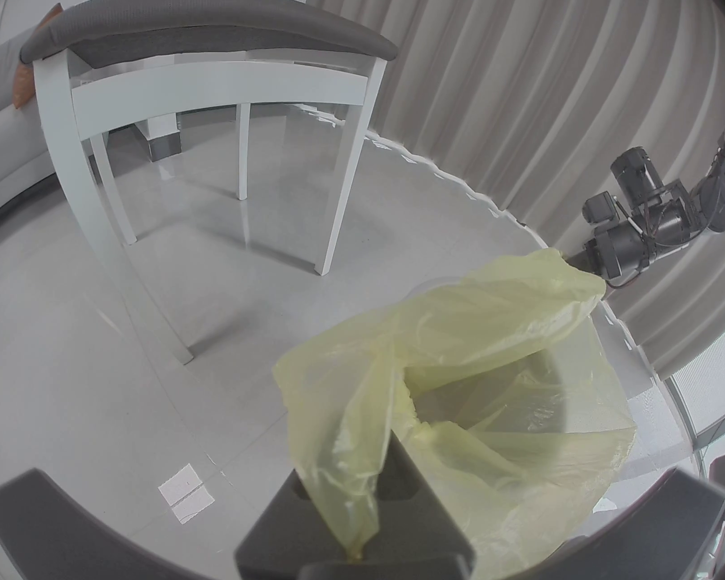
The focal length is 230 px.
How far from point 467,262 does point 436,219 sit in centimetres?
23.3

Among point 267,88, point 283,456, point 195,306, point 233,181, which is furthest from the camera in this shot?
point 233,181

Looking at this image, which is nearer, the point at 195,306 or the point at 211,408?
the point at 211,408

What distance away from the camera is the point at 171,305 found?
0.373 meters

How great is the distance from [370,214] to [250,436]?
2.287 feet

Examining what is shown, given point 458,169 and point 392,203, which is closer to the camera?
point 392,203

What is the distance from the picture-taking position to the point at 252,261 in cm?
50.1

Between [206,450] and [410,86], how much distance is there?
1.767m

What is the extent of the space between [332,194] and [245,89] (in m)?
0.248

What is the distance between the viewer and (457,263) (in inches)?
28.71

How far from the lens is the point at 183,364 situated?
0.320 meters

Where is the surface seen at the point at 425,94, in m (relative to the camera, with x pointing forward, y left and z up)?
(1.084, -0.382, 1.125)

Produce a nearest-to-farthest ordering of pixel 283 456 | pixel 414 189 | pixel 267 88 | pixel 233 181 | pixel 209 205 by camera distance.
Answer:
pixel 267 88 < pixel 283 456 < pixel 209 205 < pixel 233 181 < pixel 414 189

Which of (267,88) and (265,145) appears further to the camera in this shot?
(265,145)

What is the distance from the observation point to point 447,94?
1.018m

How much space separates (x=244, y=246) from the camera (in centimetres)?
52.0

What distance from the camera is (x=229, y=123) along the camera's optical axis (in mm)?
1059

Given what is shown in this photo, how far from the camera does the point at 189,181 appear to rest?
0.619 meters

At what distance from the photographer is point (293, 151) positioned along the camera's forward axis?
950 mm

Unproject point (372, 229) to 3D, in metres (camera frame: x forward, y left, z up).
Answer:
(0.706, -0.032, 0.185)

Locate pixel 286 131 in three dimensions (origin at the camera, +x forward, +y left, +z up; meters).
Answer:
(1.131, 0.422, 0.904)

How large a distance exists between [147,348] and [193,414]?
0.154 metres

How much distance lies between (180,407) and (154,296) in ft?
0.808
